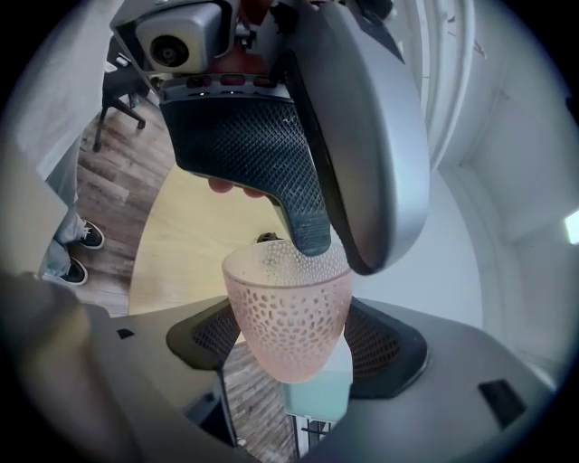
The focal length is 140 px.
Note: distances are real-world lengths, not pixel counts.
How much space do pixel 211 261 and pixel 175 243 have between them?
0.308 feet

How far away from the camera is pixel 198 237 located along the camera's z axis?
0.920ft

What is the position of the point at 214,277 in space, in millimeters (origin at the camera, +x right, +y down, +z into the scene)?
(-179, 110, 292)

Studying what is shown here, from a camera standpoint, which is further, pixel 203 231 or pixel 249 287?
pixel 203 231

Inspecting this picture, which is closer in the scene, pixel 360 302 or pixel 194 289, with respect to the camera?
pixel 360 302

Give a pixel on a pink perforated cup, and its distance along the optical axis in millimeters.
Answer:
(288, 312), 46 millimeters

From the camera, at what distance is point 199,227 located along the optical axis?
0.286 metres

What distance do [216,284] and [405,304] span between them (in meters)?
1.634

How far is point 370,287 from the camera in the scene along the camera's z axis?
1219mm

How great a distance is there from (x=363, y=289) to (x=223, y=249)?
4.601 feet

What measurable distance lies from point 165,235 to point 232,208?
0.669ft

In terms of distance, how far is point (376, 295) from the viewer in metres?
1.172

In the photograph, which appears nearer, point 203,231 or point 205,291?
point 205,291

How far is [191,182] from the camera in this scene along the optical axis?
0.911ft

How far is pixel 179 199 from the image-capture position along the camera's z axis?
249 mm

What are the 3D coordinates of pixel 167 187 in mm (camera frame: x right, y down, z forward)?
(-261, -93, 227)

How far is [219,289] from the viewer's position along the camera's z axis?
0.964 feet

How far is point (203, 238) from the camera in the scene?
0.290 meters
